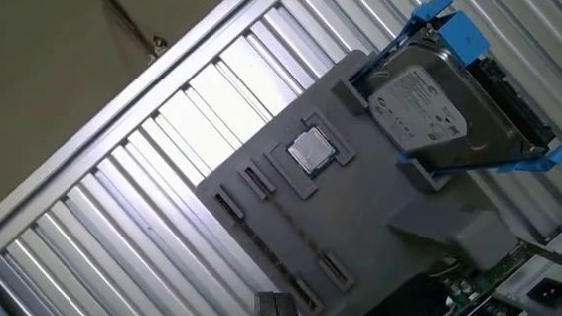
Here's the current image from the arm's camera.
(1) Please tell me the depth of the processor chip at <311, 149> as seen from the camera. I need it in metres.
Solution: roughly 0.356 metres
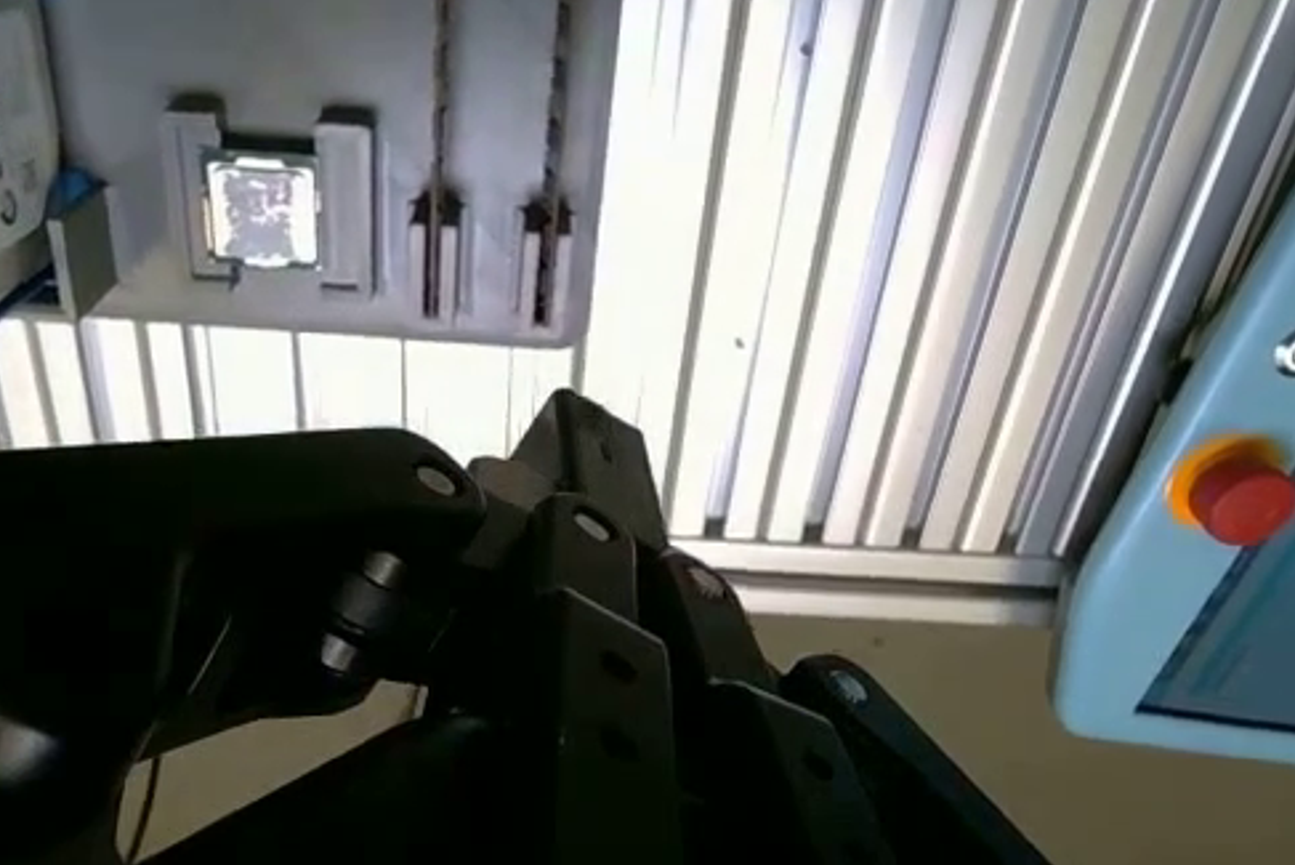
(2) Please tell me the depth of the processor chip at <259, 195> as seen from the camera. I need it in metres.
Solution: roughly 0.329 metres
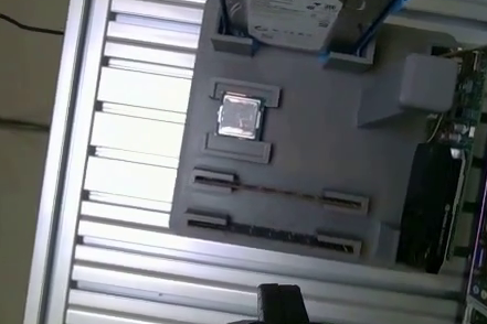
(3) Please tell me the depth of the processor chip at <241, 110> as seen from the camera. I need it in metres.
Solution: roughly 0.357 metres
